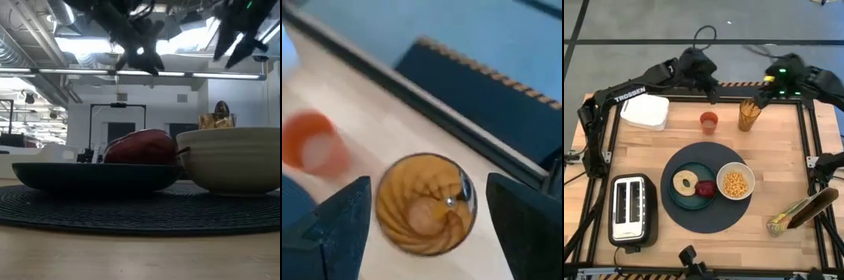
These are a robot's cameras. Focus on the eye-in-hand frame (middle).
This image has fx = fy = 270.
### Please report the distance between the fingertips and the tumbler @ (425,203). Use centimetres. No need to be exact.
28 centimeters

